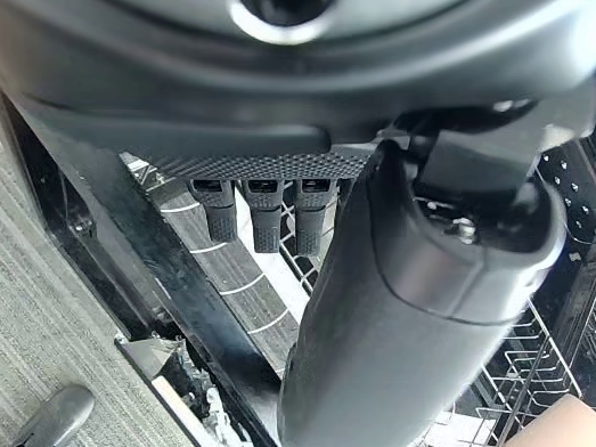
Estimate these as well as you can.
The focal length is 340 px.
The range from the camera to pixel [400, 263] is 62 mm.
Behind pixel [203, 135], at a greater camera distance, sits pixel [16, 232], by 519 mm.
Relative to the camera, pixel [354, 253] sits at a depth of 70 mm.
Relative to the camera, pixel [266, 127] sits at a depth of 61 mm.
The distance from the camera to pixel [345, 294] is 74 mm.
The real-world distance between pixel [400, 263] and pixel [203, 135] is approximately 42 mm.
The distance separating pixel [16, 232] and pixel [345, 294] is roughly 704 mm.
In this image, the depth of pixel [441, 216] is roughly 61 mm.
